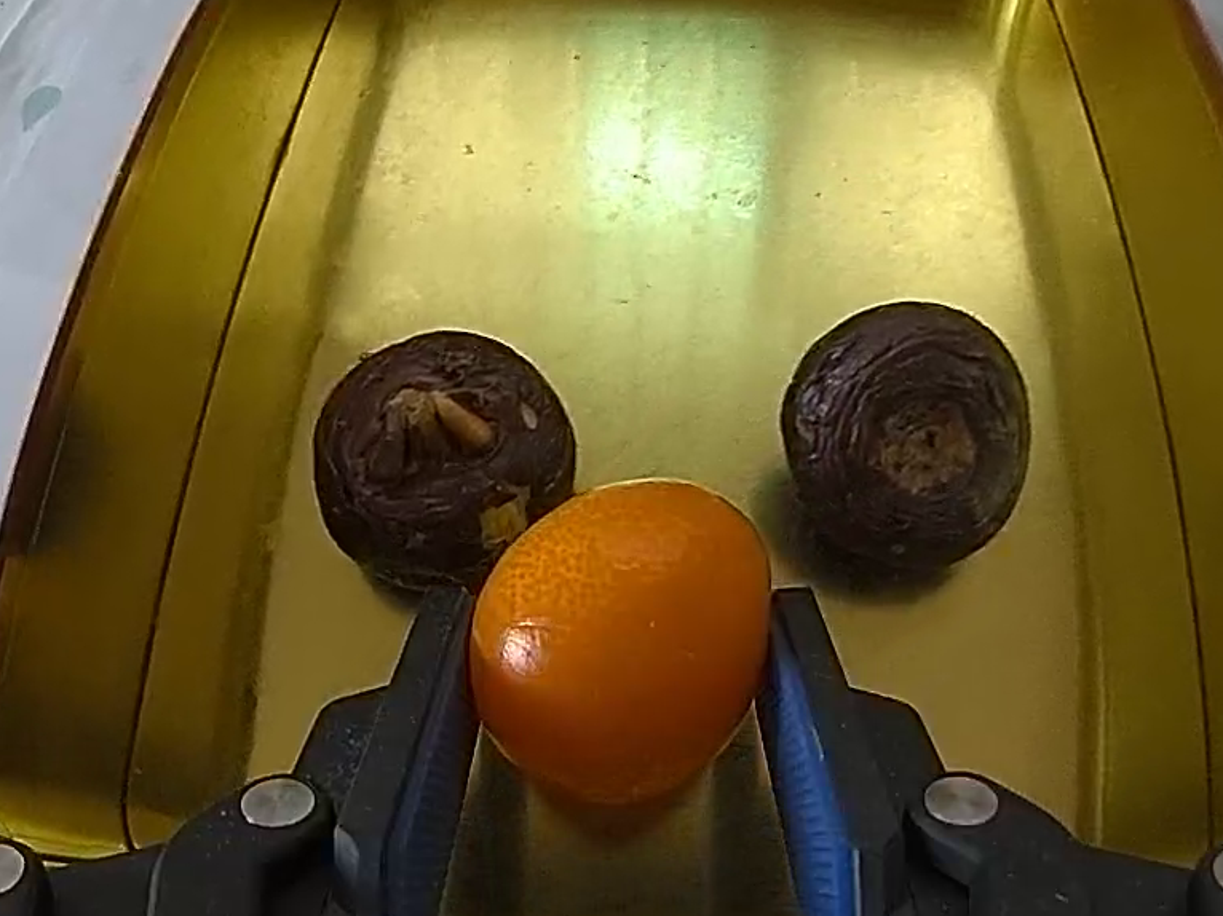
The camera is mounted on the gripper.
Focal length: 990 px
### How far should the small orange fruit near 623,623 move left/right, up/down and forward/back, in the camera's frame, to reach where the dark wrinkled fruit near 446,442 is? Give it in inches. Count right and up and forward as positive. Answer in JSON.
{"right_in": -1.0, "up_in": 0.6, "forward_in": 1.4}

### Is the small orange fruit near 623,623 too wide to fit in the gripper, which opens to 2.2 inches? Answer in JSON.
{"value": false}

